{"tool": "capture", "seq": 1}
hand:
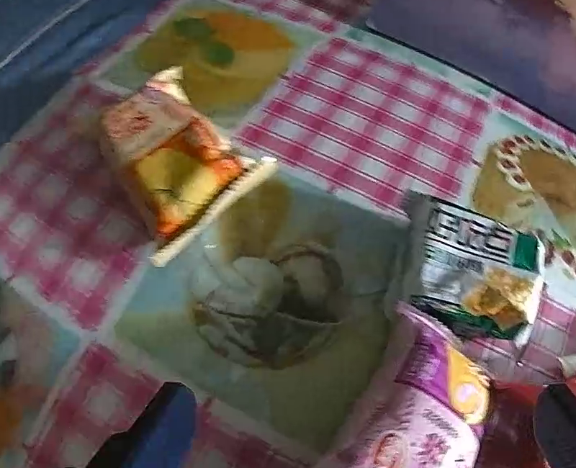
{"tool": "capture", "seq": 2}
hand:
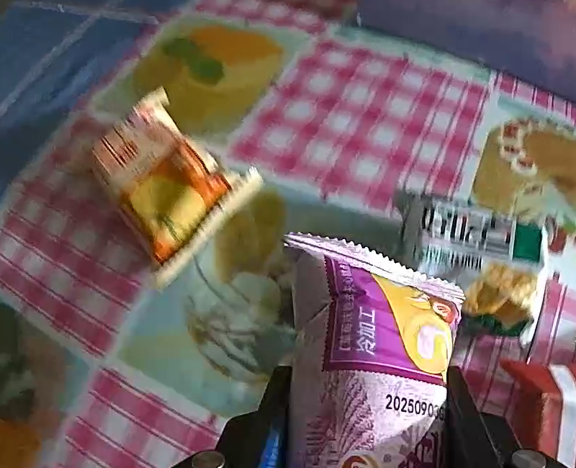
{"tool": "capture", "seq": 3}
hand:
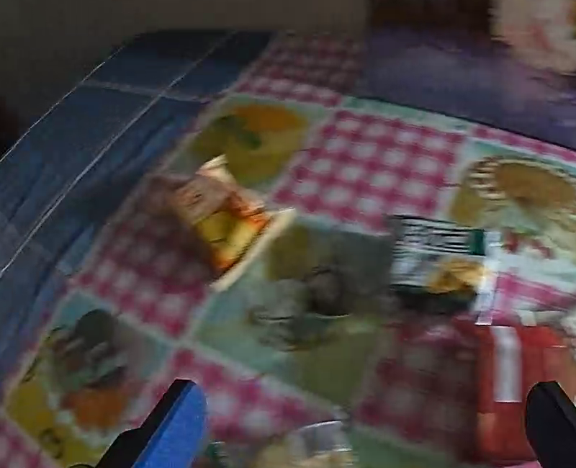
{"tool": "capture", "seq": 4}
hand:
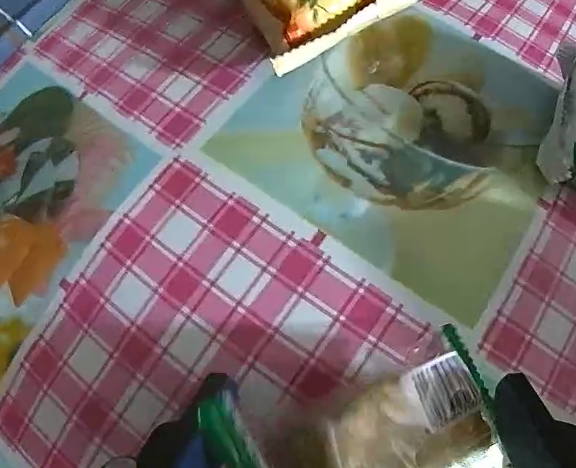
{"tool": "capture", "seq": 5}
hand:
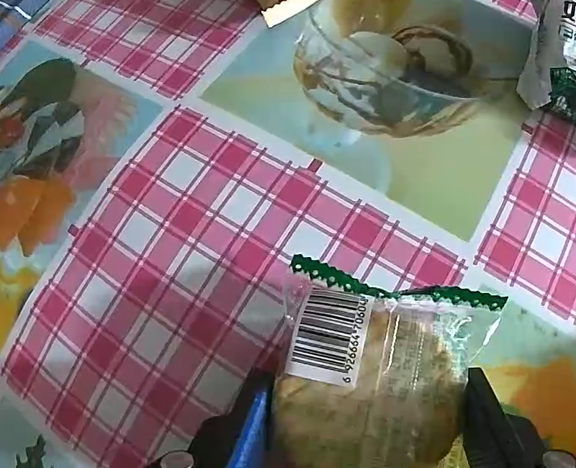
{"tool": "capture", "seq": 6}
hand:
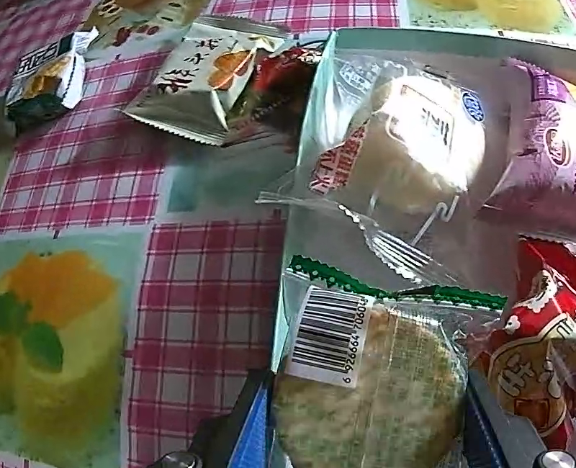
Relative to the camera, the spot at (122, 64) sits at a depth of 27 centimeters.
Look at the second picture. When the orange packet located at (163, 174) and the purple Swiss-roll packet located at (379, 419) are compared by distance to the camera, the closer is the purple Swiss-roll packet.
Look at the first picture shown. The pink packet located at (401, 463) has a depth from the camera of 12 centimeters.
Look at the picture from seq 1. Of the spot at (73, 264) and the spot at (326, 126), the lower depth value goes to the spot at (73, 264).
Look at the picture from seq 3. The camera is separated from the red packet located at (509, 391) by 19 centimeters.
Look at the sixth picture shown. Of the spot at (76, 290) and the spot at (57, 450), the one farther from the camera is the spot at (76, 290).
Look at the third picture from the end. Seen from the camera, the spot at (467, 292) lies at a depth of 13 centimeters.
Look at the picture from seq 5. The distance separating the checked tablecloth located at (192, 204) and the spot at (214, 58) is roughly 7 centimeters.
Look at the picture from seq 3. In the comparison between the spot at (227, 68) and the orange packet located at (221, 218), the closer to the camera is the orange packet located at (221, 218).
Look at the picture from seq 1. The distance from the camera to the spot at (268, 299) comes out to 20 centimeters.
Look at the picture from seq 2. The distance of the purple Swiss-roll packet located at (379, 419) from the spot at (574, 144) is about 23 centimeters.
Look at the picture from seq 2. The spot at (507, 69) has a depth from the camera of 26 centimeters.
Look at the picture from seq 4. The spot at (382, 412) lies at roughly 10 centimeters from the camera.
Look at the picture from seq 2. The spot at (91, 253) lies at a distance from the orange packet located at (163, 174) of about 6 centimeters.
